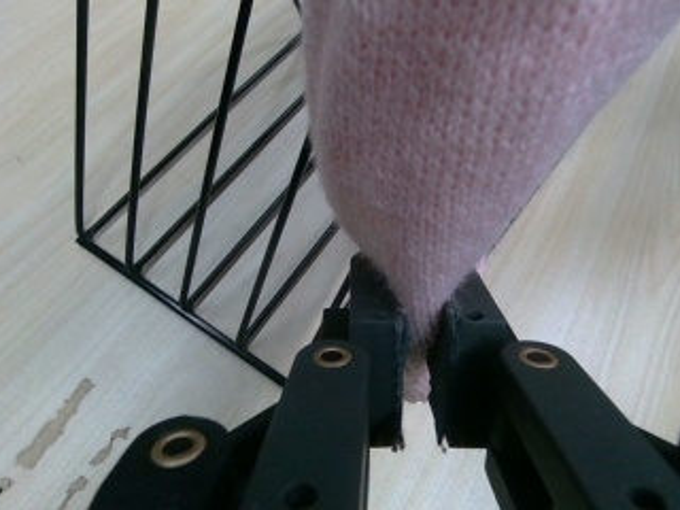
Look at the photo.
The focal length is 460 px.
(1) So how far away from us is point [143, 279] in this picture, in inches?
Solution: approximately 8.8 inches
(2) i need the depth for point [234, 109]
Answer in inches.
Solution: approximately 10.8 inches
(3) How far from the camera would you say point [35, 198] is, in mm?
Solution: approximately 239 millimeters
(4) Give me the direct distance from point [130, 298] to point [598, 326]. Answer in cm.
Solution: approximately 24.0 centimeters
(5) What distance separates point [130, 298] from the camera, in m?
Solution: approximately 0.223 meters
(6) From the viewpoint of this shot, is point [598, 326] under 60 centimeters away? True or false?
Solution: true
